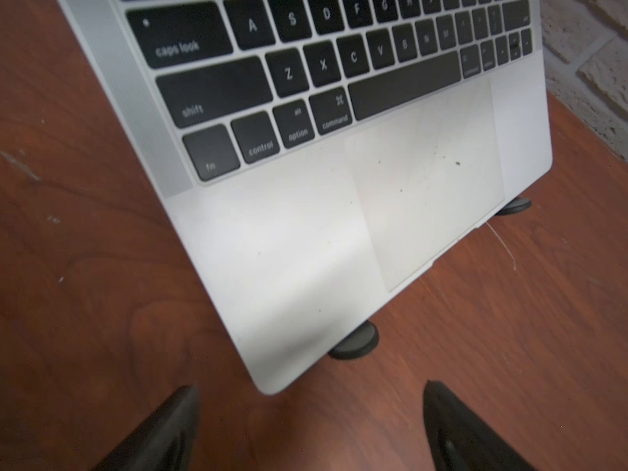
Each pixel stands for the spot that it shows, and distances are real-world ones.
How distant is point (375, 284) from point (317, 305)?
1.40 inches

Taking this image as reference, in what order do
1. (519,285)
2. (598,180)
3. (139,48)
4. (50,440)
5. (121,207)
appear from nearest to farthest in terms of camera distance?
(139,48) → (50,440) → (121,207) → (519,285) → (598,180)

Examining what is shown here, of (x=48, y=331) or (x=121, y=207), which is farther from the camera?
(x=121, y=207)

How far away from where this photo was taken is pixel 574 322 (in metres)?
0.20

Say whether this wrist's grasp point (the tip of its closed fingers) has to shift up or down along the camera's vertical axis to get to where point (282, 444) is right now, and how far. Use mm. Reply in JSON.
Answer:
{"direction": "down", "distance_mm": 41}

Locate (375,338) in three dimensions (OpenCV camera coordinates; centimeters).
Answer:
(3.2, 5.1, 13.7)

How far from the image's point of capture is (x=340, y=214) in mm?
129

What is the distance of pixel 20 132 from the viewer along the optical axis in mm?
150

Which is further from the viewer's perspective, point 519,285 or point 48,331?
point 519,285

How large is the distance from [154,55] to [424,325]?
18.2 centimetres

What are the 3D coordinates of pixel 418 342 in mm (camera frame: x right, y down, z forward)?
(65, 62, 162)

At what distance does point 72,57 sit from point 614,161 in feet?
1.72

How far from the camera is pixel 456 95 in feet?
0.55

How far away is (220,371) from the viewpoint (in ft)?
0.42

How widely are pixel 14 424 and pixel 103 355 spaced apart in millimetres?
36

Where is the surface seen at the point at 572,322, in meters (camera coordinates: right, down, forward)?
(0.197, 0.062, 0.200)

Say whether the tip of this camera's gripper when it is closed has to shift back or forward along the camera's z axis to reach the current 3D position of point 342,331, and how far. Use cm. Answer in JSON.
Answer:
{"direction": "forward", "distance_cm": 3.5}

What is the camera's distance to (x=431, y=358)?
160 millimetres

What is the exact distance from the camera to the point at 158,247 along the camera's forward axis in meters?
0.14

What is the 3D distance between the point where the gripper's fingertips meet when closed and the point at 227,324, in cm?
4.1

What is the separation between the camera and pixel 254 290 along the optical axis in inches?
4.29

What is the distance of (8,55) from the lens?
0.548ft

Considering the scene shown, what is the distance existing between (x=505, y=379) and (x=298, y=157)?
183mm

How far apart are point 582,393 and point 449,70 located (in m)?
0.22

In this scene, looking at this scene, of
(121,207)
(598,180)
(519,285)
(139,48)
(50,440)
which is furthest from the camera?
(598,180)

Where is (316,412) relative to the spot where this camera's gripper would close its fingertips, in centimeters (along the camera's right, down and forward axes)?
(0.2, 3.2, 3.9)

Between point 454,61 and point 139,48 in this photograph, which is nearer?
point 139,48
